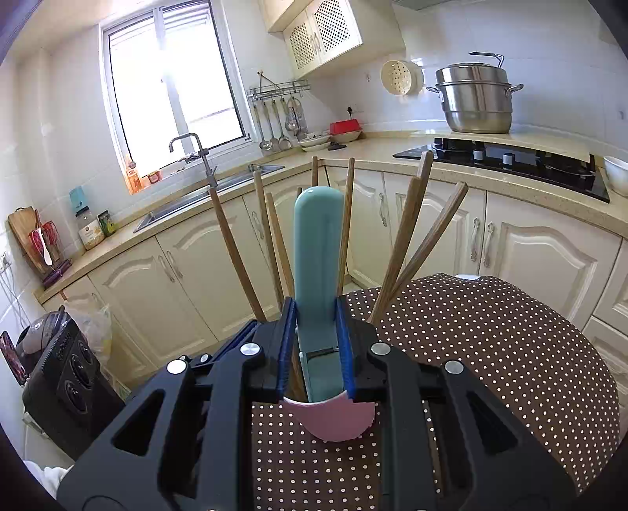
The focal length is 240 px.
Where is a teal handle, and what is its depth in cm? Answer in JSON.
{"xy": [318, 251], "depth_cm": 9.9}
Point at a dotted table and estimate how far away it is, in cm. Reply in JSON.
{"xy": [490, 334], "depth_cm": 22.2}
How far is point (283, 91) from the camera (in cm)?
136.8
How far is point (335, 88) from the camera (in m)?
1.502
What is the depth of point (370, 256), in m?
1.111
